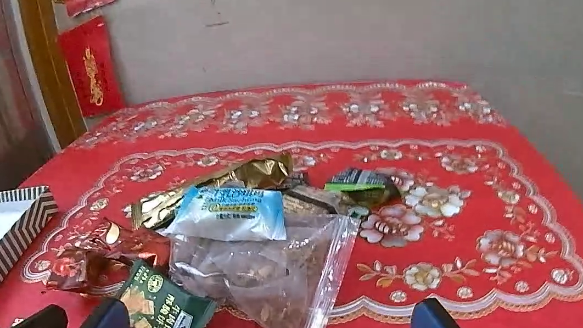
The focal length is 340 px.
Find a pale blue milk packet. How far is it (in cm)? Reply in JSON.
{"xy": [233, 215], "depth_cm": 22.3}
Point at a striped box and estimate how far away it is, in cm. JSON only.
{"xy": [15, 236], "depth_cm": 31.1}
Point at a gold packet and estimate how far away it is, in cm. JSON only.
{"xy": [262, 173], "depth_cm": 33.3}
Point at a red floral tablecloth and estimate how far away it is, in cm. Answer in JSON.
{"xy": [466, 257], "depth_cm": 23.8}
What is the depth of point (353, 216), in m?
0.308
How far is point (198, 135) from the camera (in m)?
0.531
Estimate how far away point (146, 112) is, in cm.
70.7
